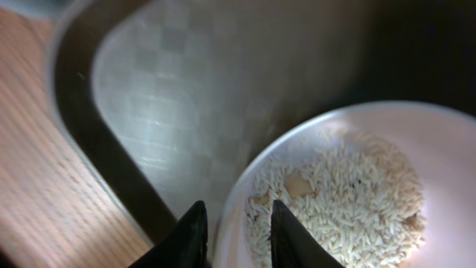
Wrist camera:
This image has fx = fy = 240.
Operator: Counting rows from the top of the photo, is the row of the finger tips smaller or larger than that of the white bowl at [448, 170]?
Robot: Larger
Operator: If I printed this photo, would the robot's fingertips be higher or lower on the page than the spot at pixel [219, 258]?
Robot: Higher
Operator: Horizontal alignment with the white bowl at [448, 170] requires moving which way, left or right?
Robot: Right
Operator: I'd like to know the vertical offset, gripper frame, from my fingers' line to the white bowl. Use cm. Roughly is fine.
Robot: Up by 1 centimeter
